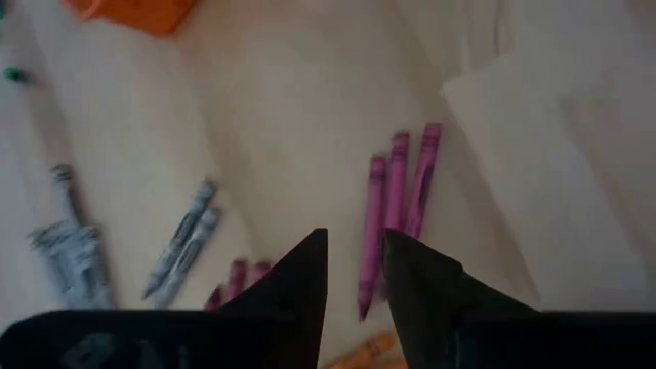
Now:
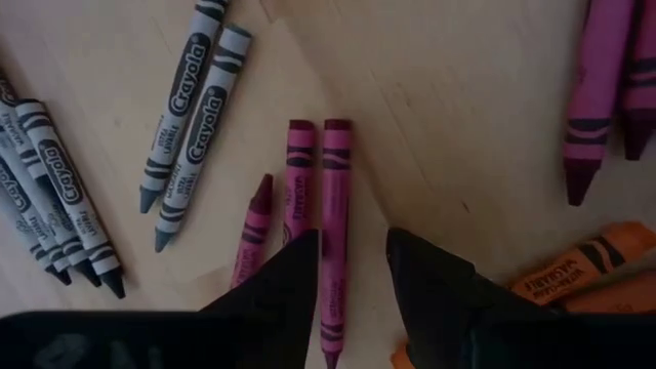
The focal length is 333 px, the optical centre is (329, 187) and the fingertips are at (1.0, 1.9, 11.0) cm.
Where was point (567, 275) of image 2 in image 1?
[355, 360]
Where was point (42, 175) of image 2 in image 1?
[87, 268]
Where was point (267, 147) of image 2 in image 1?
[220, 271]
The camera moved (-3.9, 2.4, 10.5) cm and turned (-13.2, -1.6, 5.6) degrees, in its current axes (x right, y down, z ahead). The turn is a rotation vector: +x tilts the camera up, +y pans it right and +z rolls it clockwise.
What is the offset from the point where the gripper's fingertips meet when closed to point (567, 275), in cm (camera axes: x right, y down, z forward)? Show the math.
Same point in image 1: (355, 360)
Lens distortion: small
Corrected for the turn = (355, 360) rotated by (13.2, 1.6, -5.6) degrees = (374, 269)
Disparity in x = 374 - 567 = -193 px
Pixels from centre = 374 - 329 = 45 px
Depth = (focal length * move right - pixels from centre * move ahead) / disparity = (333 * (-3.9) - 45 * 10.5) / (-193) = (-1298.7 - 472.5) / (-193) = -1771.2 / (-193) = 9.2 cm
Right of the camera = (x - centre x) * depth / focal length = (567 - 329) * 9.2 / 333 = 6.6 cm
Down from the camera = (y - centre y) * depth / focal length = (275 - 187) * 9.2 / 333 = 2.4 cm
From the fingertips = (right, down, depth) - fingertips = (6.6, 2.4, 9.2) - (1.0, 1.9, 11.0) = (5.6, 0.5, -1.8) cm
Between the fingers? no
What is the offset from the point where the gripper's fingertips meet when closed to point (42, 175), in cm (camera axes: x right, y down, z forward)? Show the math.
Same point in image 1: (87, 268)
Lens distortion: small
Corrected for the turn = (87, 268) rotated by (13.2, 1.6, -5.6) degrees = (114, 210)
Disparity in x = 114 - 42 = 72 px
Pixels from centre = 114 - 329 = -215 px
Depth = (focal length * move right - pixels from centre * move ahead) / disparity = (333 * (-3.9) - (-215) * 10.5) / 72 = (-1298.7 - (-2257.5)) / 72 = 958.8 / 72 = 13.3 cm
Right of the camera = (x - centre x) * depth / focal length = (42 - 329) * 13.3 / 333 = -11.5 cm
Down from the camera = (y - centre y) * depth / focal length = (175 - 187) * 13.3 / 333 = -0.5 cm
From the fingertips = (right, down, depth) - fingertips = (-11.5, -0.5, 13.3) - (1.0, 1.9, 11.0) = (-12.5, -2.4, 2.3) cm
Between the fingers? no
